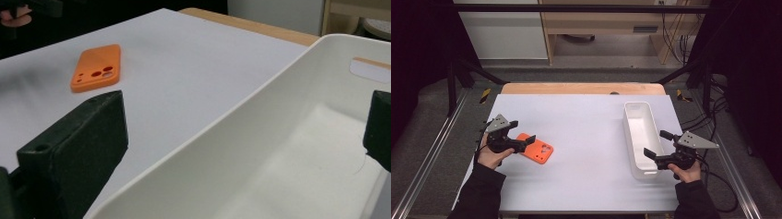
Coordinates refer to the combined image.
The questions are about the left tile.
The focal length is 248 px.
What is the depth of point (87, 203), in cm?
6.9
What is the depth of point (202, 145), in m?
0.157
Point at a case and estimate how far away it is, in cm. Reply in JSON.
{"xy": [95, 67], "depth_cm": 42.9}
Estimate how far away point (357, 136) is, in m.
0.259
